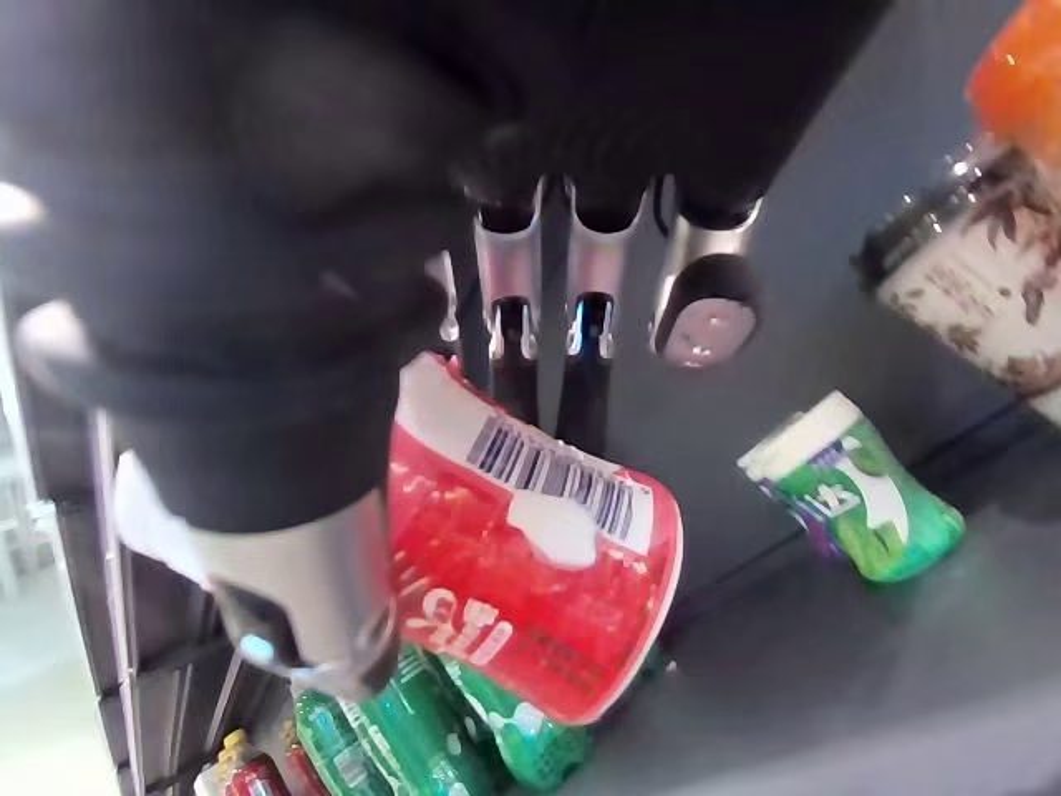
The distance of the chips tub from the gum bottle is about 0.257 m.
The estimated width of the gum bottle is 0.064 m.
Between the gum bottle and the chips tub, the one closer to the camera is the chips tub.
